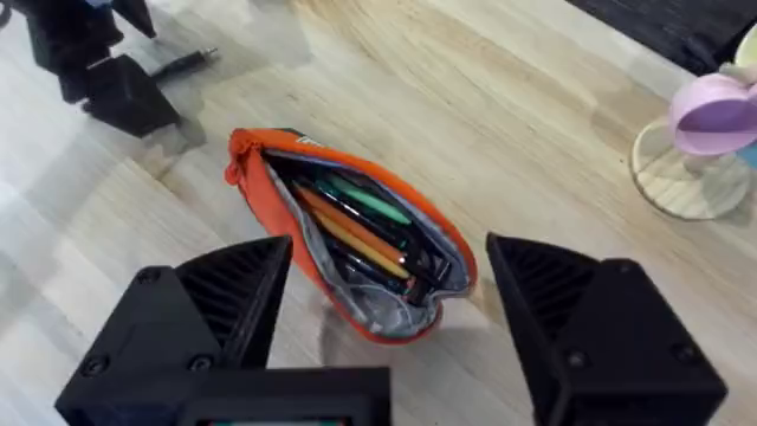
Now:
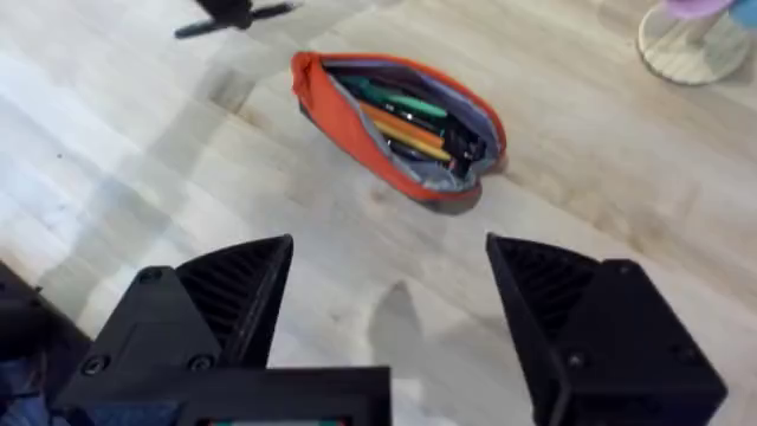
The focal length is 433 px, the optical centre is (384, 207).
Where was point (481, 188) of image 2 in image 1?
[442, 315]
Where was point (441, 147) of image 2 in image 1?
[399, 262]
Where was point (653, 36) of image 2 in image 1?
[648, 156]
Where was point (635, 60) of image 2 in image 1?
[627, 180]
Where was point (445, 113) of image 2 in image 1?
[408, 220]
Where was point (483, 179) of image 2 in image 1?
[444, 302]
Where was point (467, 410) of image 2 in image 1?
out of view
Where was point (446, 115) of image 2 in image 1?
[409, 223]
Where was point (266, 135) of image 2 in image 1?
[191, 211]
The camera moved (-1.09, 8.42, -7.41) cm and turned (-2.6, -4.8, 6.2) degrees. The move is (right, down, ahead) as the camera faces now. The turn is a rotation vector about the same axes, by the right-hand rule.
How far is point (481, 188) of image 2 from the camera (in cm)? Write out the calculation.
Same point in image 1: (442, 315)
Lens distortion: small
Without the rotation = (442, 315) rotated by (2.6, 4.8, -6.2) degrees = (489, 287)
Parallax in y = 287 - 188 = 99 px
Pixels from centre = 287 - 207 = 80 px
Depth = (focal length × move down - pixels from centre × move ahead) / parallax = (433 × 8.42 - 80 × (-7.41)) / 99 = (3645.86 - (-592.8)) / 99 = 4238.66 / 99 = 42.8 cm
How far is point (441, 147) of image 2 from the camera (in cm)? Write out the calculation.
Same point in image 1: (399, 262)
Lens distortion: small
Without the rotation = (399, 262) rotated by (2.6, 4.8, -6.2) degrees = (440, 239)
Parallax in y = 239 - 147 = 92 px
Pixels from centre = 239 - 207 = 32 px
Depth = (focal length × move down - pixels from centre × move ahead) / parallax = (433 × 8.42 - 32 × (-7.41)) / 92 = (3645.86 - (-237.12)) / 92 = 3882.98 / 92 = 42.2 cm
